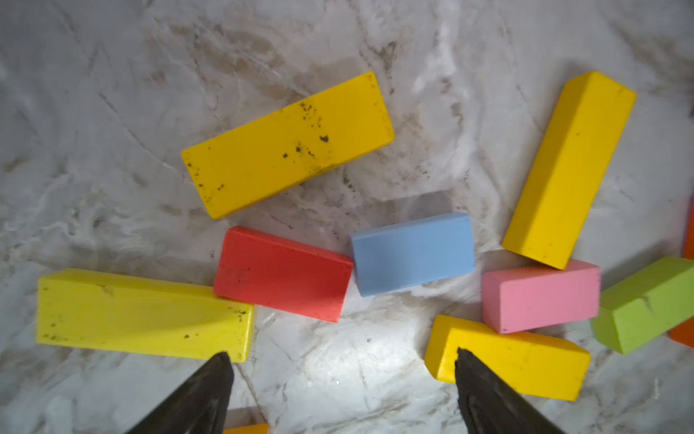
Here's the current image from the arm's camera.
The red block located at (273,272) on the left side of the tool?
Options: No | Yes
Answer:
Yes
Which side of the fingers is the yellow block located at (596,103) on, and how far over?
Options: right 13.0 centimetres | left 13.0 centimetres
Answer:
right 13.0 centimetres
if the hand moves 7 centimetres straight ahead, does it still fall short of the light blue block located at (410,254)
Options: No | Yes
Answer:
No
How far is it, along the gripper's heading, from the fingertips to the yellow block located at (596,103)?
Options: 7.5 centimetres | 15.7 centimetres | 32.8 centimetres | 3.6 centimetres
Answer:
7.5 centimetres
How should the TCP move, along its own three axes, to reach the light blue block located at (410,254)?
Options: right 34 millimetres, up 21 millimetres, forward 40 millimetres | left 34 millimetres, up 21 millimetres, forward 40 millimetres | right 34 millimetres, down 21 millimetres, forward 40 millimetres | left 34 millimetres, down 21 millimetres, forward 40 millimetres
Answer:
right 34 millimetres, up 21 millimetres, forward 40 millimetres
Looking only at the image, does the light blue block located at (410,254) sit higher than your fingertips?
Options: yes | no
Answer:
yes
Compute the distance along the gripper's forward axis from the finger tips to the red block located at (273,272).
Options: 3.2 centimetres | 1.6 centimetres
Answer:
3.2 centimetres
